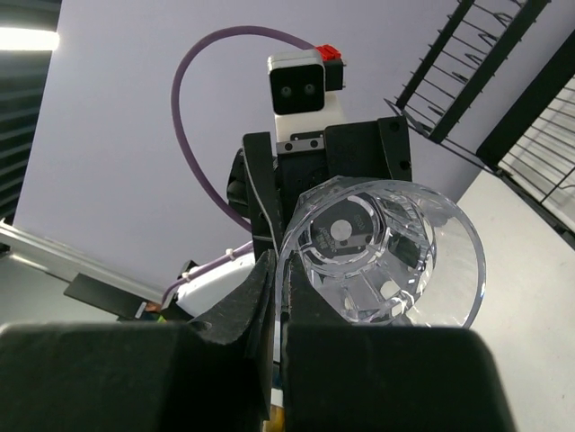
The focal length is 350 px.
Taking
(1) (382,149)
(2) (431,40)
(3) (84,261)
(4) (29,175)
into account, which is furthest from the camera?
(3) (84,261)

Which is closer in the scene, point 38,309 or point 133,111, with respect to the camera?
point 133,111

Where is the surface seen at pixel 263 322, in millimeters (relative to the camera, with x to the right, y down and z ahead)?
(-7, 23, 75)

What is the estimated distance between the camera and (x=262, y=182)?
0.234m

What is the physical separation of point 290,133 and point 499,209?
49.9cm

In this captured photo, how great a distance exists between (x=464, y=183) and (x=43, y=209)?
975 mm

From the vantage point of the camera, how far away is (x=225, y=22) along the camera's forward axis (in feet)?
2.086

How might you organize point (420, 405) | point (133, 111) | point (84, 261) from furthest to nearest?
point (84, 261) → point (133, 111) → point (420, 405)

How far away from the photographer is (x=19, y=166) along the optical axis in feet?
10.210

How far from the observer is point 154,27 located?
64.5cm

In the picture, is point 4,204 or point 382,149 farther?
point 4,204

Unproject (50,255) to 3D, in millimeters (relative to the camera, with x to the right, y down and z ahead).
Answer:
(-603, 102, 861)

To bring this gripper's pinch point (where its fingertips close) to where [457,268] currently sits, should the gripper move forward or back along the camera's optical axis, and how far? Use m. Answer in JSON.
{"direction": "forward", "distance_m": 0.027}

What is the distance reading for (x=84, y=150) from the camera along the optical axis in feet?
2.508

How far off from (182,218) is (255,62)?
1.272 feet

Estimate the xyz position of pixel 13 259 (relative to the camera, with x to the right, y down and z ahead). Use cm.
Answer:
(-259.8, 42.3, 321.7)

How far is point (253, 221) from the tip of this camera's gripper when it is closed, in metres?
0.115

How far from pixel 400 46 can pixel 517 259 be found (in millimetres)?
426

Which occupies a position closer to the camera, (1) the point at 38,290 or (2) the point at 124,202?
(2) the point at 124,202

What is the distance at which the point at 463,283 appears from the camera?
0.574ft

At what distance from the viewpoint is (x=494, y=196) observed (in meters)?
0.642

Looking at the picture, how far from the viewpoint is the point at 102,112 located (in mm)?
723

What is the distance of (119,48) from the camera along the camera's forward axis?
2.180 ft

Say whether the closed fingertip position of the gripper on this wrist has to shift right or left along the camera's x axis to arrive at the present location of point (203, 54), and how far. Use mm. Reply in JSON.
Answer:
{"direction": "left", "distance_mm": 166}

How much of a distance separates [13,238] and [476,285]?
1018mm

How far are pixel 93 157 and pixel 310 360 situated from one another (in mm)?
873

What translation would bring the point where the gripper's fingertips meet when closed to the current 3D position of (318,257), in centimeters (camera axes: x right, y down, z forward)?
(2.0, 0.8, 6.2)
